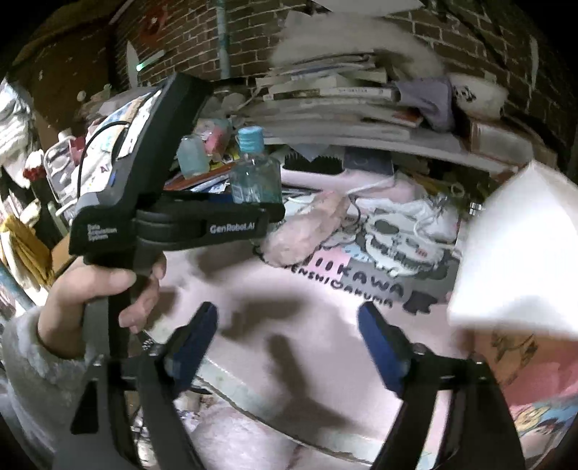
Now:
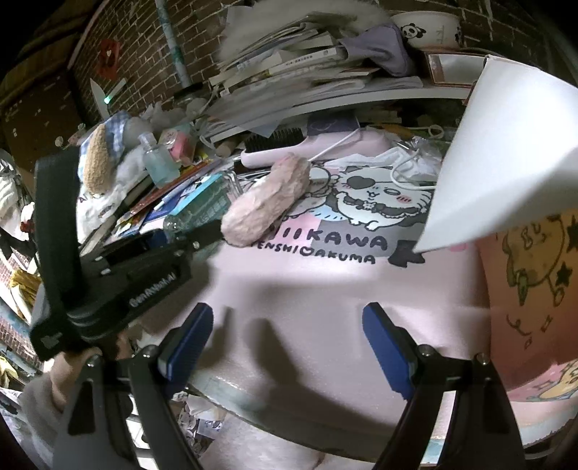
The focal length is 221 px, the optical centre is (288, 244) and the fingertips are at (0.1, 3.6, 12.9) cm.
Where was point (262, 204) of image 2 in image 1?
[308, 235]
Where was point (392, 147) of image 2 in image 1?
[418, 199]
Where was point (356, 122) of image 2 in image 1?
[390, 164]
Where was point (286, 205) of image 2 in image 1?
[323, 238]
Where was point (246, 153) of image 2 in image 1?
[284, 168]
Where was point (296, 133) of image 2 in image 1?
[336, 162]
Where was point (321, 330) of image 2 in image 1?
[340, 356]
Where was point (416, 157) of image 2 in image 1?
[437, 214]
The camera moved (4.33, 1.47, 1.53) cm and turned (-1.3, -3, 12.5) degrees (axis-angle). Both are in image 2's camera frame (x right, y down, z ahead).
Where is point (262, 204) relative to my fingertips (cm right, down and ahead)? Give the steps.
Match in image 1: (308, 235)
Lens distortion: small
Corrected for the turn = (308, 235) rotated by (1.3, 3, -12.5) degrees = (317, 225)
Shift in x = 317 - 262 = 55 px
Pixels from centre = 317 - 288 = 29 px
Depth = (focal length * move right - pixels from centre * move ahead) / shift = (221 * 4.33 - 29 * 1.53) / 55 = (956.93 - 44.37) / 55 = 912.56 / 55 = 16.6 cm
Right of the camera = (x - centre x) * depth / focal length = (262 - 288) * 16.6 / 221 = -2.0 cm
Down from the camera = (y - centre y) * depth / focal length = (204 - 244) * 16.6 / 221 = -3.0 cm
From the fingertips = (right, down, depth) - fingertips = (-2.0, -3.0, 16.6) - (0.1, 3.6, 12.9) = (-2.1, -6.6, 3.7) cm
Would closing now pinch that exact spot? no
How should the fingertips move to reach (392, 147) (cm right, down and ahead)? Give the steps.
Match in image 1: (418, 199)
Lens distortion: too large to triangulate
Depth by eye ~ 22.9 cm
Right of the camera ~ 12.7 cm
Down from the camera ~ -11.8 cm
From the fingertips = (right, down, depth) - fingertips = (12.7, -11.8, 22.9) - (0.1, 3.6, 12.9) = (12.6, -15.4, 10.0) cm
Would closing now pinch that exact spot? no
